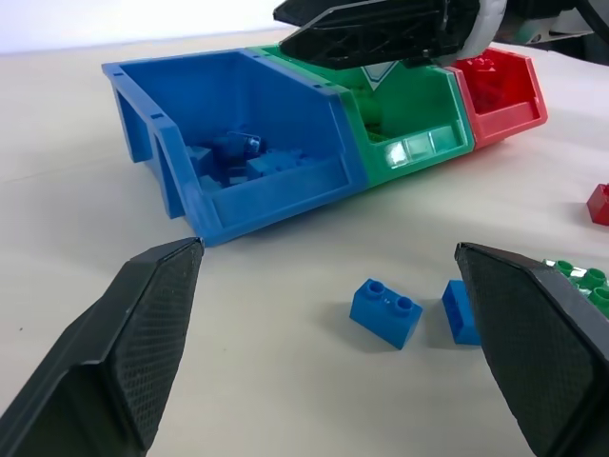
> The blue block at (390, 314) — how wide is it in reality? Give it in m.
0.022 meters
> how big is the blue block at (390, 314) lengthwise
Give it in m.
0.032 meters
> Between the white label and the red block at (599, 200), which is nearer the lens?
the red block
